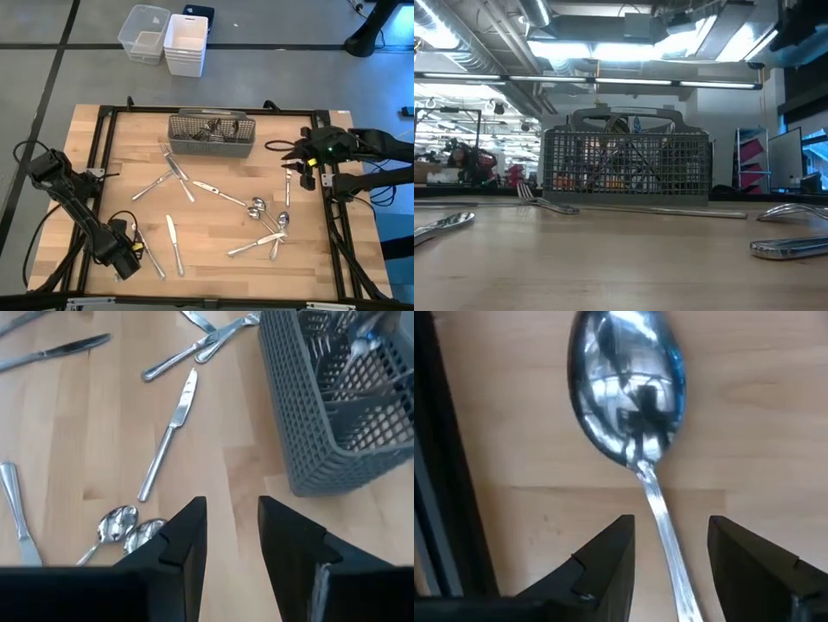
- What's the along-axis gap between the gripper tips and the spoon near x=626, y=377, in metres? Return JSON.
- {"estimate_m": 0.021}
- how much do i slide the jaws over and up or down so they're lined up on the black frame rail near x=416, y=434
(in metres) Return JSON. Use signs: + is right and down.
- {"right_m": -0.097, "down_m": -0.022}
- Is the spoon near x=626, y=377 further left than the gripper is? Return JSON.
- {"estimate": true}
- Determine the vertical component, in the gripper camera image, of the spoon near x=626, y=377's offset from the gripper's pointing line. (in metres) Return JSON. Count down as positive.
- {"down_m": -0.045}
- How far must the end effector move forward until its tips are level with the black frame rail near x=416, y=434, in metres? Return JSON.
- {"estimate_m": 0.037}
